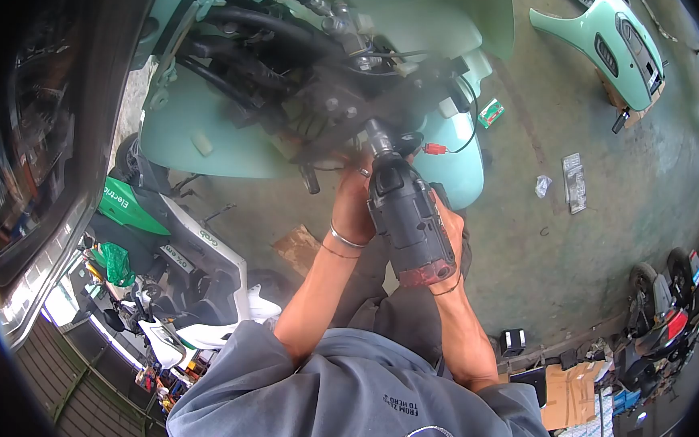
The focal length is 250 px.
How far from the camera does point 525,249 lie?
3.842 ft

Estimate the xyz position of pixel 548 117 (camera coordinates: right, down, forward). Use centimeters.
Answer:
(89.1, -45.4, 77.8)

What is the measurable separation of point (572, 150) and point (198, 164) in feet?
4.660

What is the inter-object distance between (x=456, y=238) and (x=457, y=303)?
93 millimetres

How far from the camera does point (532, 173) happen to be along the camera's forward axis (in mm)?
946

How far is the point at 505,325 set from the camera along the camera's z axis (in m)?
1.591

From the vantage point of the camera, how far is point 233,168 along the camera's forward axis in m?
0.320

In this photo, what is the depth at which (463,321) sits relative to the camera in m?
0.294

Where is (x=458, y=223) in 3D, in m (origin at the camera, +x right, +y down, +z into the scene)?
(0.124, 0.006, 0.264)

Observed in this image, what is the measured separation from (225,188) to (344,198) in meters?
1.513

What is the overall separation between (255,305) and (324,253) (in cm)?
133.9

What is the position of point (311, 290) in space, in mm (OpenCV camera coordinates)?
(-56, 105, 348)

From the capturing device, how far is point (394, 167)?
21.8cm

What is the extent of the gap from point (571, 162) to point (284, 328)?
1.367m

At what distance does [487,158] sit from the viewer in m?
0.961

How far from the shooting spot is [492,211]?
3.689 feet

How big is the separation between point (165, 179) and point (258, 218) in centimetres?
70.8

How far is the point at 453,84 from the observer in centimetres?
19.0
